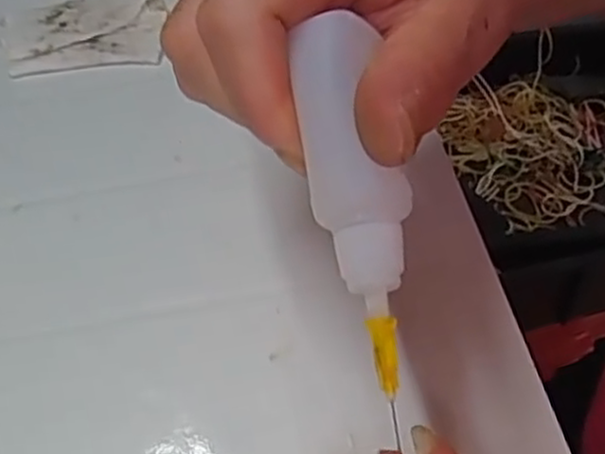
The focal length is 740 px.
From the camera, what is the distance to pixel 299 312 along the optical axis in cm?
26.8

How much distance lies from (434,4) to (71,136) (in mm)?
195

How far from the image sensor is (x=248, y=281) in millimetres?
280

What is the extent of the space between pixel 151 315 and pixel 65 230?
0.057 meters

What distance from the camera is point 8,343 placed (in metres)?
0.267

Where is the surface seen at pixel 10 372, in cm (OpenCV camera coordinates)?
(-10.4, 5.2, 26.1)

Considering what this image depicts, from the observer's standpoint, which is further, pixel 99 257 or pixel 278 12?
pixel 99 257

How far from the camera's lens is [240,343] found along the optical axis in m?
0.263

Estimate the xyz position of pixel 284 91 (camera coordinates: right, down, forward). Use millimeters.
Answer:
(-4, -32, 176)

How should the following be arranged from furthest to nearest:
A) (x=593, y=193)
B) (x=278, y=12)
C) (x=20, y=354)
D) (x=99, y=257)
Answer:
(x=593, y=193)
(x=99, y=257)
(x=20, y=354)
(x=278, y=12)

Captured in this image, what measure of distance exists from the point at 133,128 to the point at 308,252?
109 mm

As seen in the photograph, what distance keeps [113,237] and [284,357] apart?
9.1 centimetres

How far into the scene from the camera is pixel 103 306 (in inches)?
10.93

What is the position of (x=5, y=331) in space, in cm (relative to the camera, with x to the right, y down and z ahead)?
(-11.0, 3.9, 27.0)

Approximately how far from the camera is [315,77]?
0.176 meters

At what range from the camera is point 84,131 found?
0.334 metres

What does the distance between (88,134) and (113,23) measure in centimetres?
7.2

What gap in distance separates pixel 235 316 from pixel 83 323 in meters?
0.057

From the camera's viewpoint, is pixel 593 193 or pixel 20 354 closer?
pixel 20 354

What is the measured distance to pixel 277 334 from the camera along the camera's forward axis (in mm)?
264

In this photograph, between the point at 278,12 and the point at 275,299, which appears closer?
the point at 278,12

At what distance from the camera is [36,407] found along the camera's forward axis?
0.828 ft

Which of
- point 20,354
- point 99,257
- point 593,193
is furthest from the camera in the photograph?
point 593,193
